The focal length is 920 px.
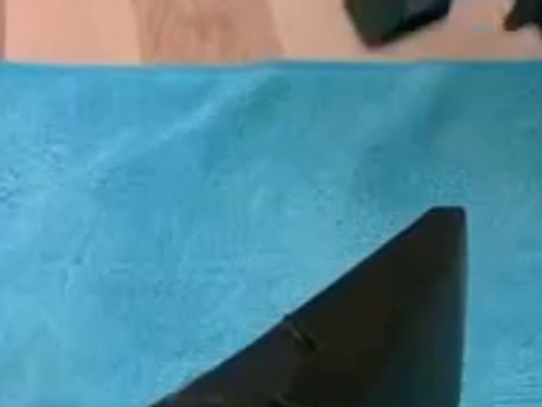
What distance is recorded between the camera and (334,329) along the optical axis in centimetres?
7.8

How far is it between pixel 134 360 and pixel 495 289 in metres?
0.094

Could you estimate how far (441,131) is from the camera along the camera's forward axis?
0.287 metres

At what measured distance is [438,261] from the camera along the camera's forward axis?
9.0 cm

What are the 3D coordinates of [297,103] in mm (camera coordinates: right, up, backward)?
(9, 33, -305)

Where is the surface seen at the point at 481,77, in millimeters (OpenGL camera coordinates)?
(69, 41, -300)

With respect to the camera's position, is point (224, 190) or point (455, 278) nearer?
point (455, 278)

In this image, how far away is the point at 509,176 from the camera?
27.1 centimetres

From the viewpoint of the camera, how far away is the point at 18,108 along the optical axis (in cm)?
32.2

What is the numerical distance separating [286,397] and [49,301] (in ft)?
0.697

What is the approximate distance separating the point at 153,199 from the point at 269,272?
0.045 meters

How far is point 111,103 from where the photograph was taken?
0.318 metres

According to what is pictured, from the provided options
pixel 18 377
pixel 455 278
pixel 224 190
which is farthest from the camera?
pixel 224 190

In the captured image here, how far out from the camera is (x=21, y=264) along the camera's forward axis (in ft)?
0.923

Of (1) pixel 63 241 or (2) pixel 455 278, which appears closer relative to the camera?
(2) pixel 455 278

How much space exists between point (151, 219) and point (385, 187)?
6.7cm

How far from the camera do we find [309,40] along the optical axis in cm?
32.4

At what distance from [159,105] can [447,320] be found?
0.233 m

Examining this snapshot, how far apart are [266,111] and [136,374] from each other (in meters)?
0.093

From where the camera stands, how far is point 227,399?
0.068m

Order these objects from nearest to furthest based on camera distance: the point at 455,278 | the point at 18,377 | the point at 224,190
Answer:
the point at 455,278
the point at 18,377
the point at 224,190

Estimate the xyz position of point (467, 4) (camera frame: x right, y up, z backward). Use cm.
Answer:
(7.0, 7.2, -32.4)
